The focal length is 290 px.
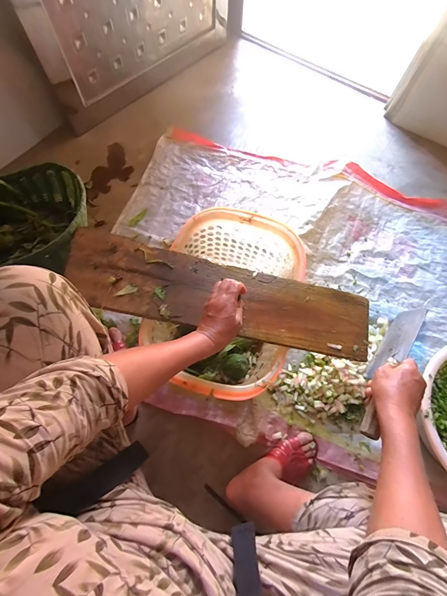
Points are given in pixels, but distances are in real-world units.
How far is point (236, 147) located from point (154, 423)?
37.80 inches

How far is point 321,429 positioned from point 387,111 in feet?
3.956

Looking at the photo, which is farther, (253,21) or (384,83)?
(384,83)

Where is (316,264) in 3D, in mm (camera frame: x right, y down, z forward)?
(287, -102, 885)

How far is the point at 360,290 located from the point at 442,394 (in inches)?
12.91

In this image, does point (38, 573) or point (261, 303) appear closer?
point (38, 573)

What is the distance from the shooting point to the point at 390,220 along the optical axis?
3.144ft

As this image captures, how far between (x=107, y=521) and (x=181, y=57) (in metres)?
1.492

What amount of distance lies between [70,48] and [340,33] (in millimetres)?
1338

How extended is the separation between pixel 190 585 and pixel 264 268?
2.252 ft

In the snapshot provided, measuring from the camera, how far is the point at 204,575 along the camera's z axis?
0.298 metres

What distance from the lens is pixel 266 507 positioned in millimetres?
543

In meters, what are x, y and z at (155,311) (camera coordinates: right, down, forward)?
(-0.131, 0.027, 0.555)

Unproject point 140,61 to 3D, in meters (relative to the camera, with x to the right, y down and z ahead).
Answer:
(-0.303, -0.862, 1.046)

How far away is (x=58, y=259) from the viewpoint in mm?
613

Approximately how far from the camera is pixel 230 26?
1.252 meters

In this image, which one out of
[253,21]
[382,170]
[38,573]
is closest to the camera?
[38,573]

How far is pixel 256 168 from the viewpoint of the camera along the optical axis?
102.0cm

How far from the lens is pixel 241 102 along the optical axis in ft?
3.830

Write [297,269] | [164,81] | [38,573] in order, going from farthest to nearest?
[164,81] → [297,269] → [38,573]

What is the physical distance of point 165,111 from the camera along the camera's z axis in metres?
1.105

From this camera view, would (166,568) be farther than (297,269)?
No

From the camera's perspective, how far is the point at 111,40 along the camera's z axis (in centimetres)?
93.0
